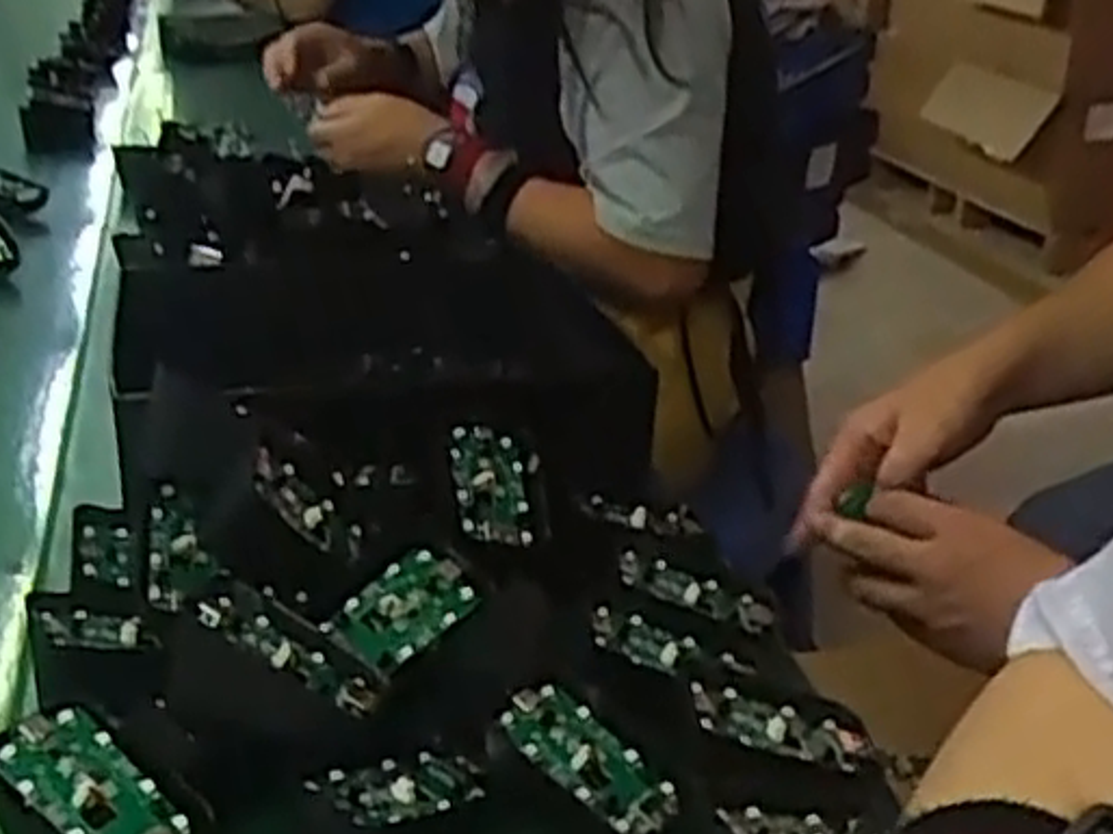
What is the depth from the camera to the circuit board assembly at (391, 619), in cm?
49.2
